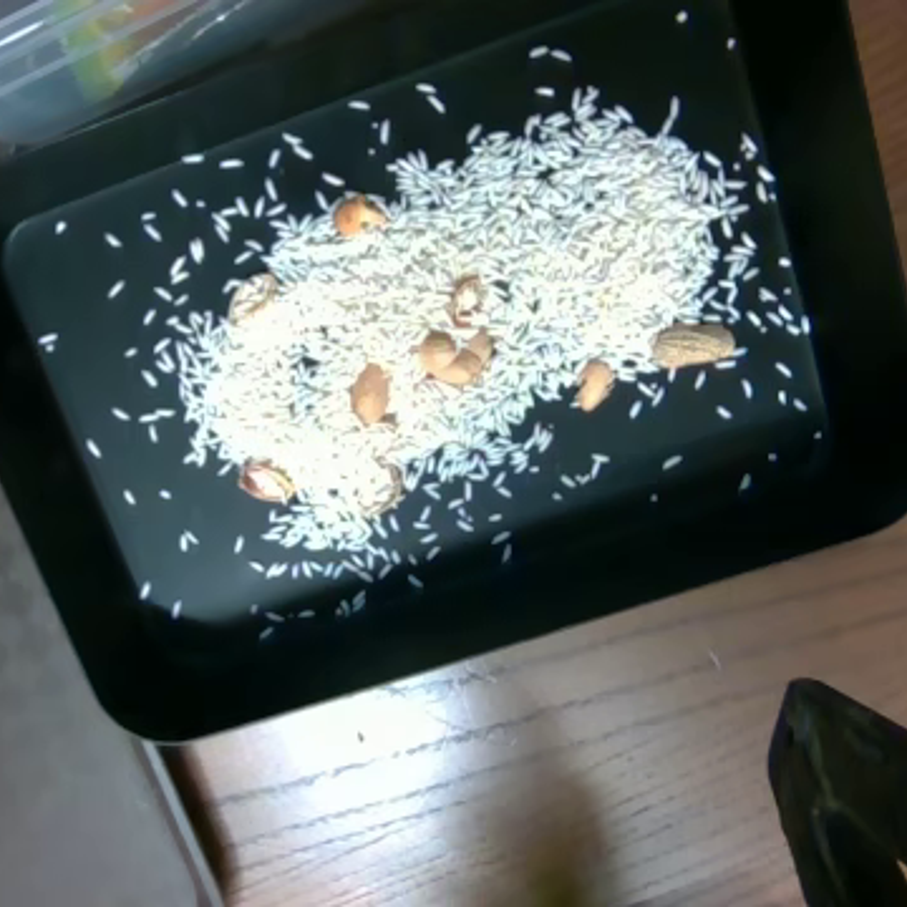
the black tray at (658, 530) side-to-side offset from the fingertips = right 4.1 inches
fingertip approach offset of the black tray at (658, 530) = 7.0 inches
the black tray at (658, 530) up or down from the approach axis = down
